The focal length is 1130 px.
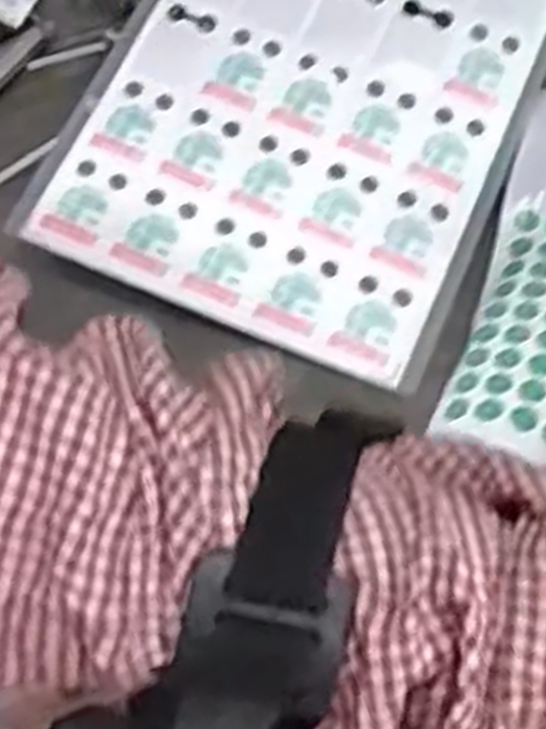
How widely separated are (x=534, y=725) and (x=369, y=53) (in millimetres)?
313

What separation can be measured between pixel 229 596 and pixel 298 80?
286 millimetres

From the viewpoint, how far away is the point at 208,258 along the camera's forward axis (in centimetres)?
45.9

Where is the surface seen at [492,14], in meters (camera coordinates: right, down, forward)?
(0.096, -0.153, 0.472)

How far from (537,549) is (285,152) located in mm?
259

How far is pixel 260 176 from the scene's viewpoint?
1.532 ft

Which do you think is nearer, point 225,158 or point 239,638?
point 239,638

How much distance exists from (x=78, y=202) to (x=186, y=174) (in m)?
0.05

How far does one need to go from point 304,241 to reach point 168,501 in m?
0.23

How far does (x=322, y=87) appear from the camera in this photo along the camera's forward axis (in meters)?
0.48

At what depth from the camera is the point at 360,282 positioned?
0.45 m

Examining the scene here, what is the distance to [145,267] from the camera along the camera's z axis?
45.9 centimetres

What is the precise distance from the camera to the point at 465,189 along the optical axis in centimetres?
46.4

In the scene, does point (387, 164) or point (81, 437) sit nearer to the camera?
point (81, 437)

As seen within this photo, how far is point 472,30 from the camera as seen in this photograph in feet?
1.55

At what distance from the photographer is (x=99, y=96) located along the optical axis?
0.48 metres

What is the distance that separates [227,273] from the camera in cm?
45.8

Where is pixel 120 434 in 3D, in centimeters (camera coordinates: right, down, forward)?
(-3.3, 1.5, 25.6)

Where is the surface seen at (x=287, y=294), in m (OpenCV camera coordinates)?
(0.006, -0.028, 0.454)

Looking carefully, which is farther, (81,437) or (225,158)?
(225,158)

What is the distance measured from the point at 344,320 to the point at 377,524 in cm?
19.7
